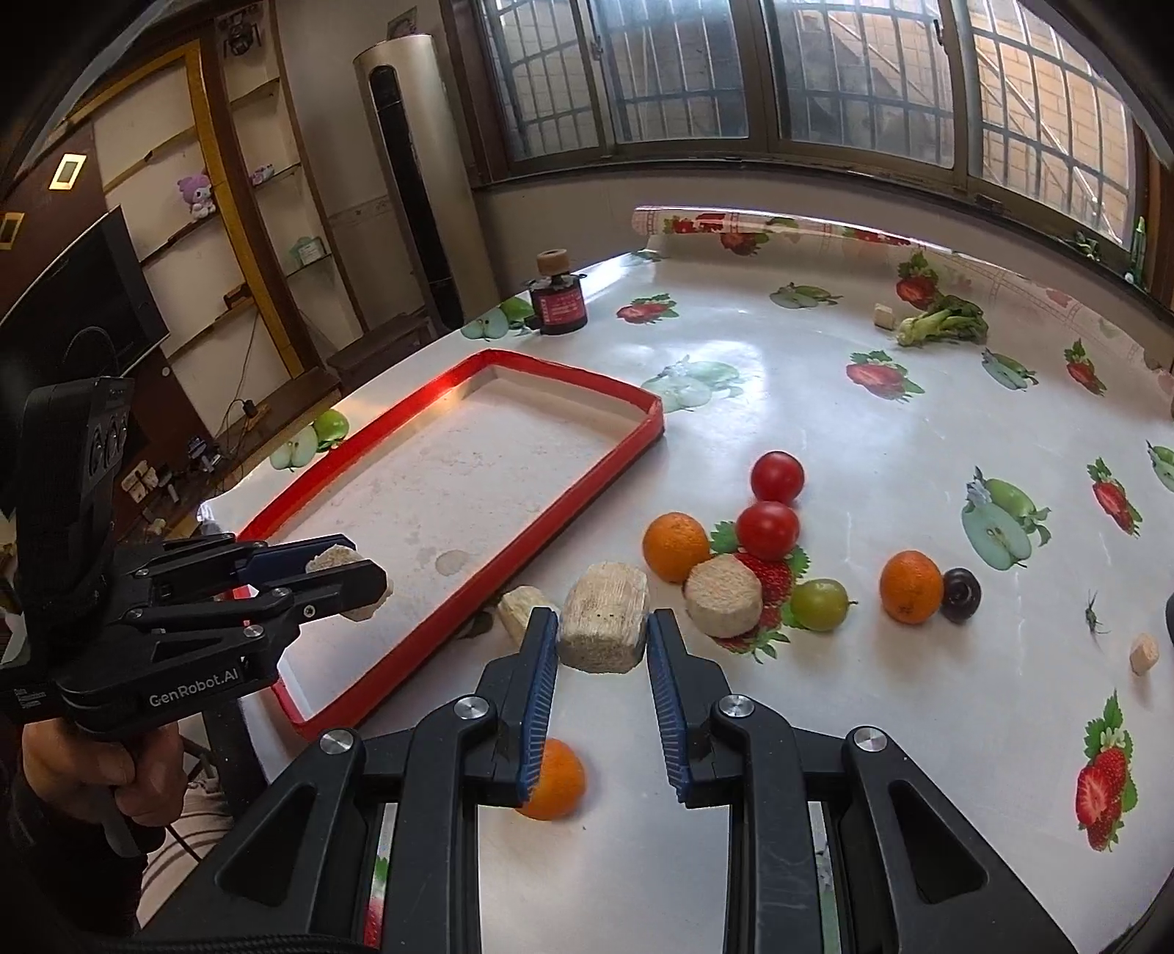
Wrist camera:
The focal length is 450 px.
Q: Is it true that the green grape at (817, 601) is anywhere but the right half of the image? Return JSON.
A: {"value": "no"}
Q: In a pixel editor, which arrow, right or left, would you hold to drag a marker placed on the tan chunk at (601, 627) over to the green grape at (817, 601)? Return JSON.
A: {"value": "right"}
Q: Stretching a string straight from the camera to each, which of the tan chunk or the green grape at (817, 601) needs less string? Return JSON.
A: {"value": "the tan chunk"}
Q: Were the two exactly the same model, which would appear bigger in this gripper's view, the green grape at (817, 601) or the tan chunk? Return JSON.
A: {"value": "the tan chunk"}
